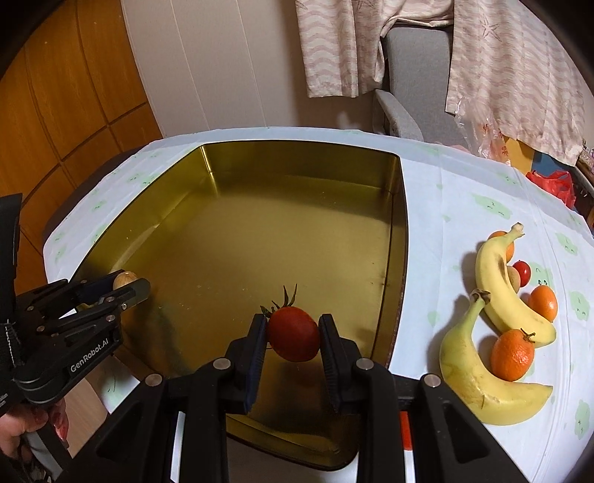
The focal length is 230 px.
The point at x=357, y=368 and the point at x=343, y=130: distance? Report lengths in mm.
435 millimetres
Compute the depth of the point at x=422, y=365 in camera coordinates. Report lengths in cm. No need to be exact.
13 centimetres
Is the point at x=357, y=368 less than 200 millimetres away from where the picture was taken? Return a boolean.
true
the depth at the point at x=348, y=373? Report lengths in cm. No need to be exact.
7 centimetres
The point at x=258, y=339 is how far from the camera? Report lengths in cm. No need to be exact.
10 centimetres
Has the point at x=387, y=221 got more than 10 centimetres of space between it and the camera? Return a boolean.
true
